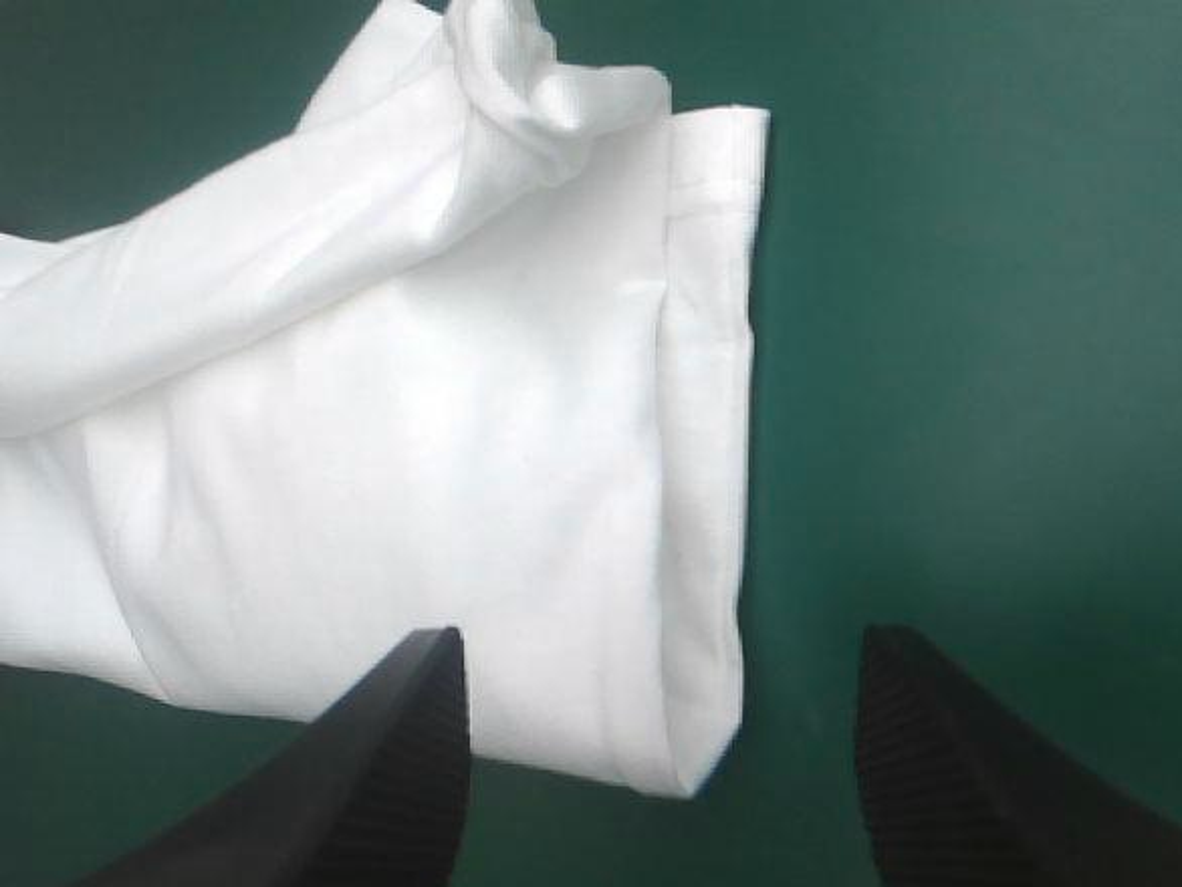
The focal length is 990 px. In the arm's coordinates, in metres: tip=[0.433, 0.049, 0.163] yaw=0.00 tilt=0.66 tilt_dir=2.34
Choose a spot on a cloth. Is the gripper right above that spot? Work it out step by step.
Cloth: at (410, 373)
Where the gripper would land: (855, 638)
Offset right in the picture ≈ -0.091 m
Offset up in the picture ≈ 0.054 m
Picture right, in the arm's axes = (cos(yaw), sin(yaw)) = (cos(0.00), sin(0.00)) = (1.000, 0.000)
Picture up, in the arm's axes = (-sin(yaw), cos(yaw)) = (0.000, 1.000)
Move = offset right × picture right + offset up × picture up = -0.091 × (1.000, 0.000) + 0.054 × (0.000, 1.000) = (-0.091, 0.054) m
New position = tip + move = (0.433, 0.049) + (-0.091, 0.054) = (0.342, 0.103) m
Distance to move = √((-0.091)² + 0.054²) = 0.106 m
Lined up (within 0.02 m)? 0.106 ≥ 0.02, so no
